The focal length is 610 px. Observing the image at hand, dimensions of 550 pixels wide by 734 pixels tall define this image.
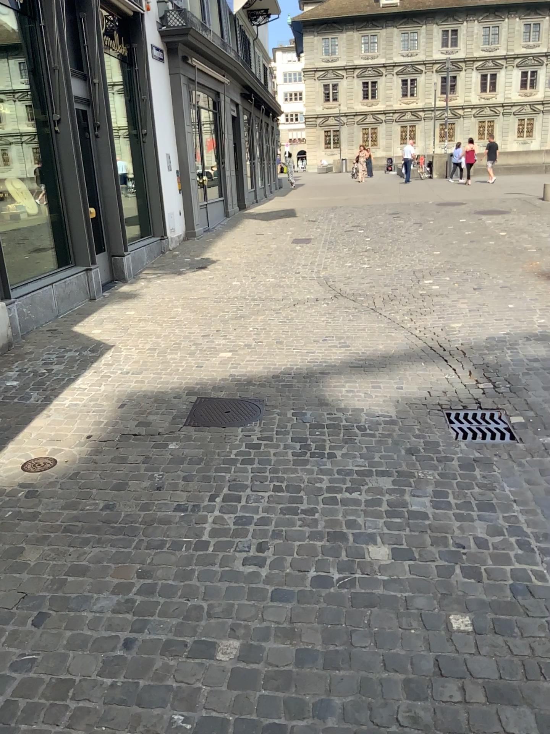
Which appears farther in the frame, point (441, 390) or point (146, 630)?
point (441, 390)

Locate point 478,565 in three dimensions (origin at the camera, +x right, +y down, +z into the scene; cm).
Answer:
(85, 85, 252)

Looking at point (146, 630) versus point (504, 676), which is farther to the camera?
point (146, 630)

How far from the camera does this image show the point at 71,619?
2268 mm

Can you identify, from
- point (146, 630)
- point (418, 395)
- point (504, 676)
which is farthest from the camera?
point (418, 395)

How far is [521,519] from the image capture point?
9.28 ft

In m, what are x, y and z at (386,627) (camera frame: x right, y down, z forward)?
(0.41, 0.97, 2.20)

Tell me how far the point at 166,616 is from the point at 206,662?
0.96 feet

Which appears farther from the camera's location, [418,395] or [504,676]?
[418,395]

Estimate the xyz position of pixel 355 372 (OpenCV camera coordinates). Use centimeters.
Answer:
(66, 11, 492)

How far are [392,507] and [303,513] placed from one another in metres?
0.44

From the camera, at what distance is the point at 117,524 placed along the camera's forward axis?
2873 mm

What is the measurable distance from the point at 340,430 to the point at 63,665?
2242mm

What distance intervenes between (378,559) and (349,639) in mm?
506

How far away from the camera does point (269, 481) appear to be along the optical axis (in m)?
3.27

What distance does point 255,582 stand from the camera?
2.47 meters

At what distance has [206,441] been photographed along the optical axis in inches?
147

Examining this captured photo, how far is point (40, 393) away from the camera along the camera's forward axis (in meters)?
4.53

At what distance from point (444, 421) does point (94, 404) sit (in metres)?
2.41

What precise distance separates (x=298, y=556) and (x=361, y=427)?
1.44m

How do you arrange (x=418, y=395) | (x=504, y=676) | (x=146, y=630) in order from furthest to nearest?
1. (x=418, y=395)
2. (x=146, y=630)
3. (x=504, y=676)

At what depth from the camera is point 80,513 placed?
2.98 metres

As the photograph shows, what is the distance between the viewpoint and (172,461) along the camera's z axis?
138 inches
